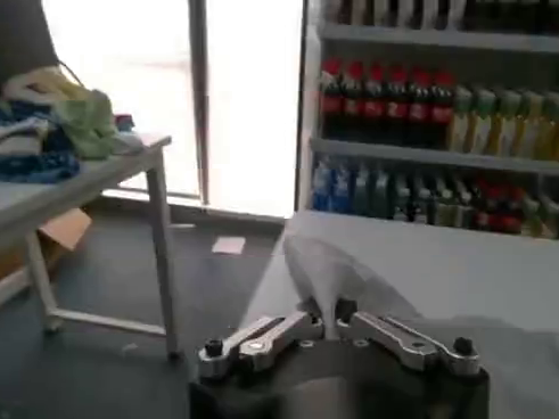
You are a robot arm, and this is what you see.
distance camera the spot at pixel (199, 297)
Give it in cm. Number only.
161.8
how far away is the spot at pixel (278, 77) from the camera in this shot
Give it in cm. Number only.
184.3
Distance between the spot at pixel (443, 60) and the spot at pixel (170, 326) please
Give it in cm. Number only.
137.6
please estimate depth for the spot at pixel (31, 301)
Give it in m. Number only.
1.517
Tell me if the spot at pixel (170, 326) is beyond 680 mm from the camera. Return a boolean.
True
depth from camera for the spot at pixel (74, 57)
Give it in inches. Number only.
81.7
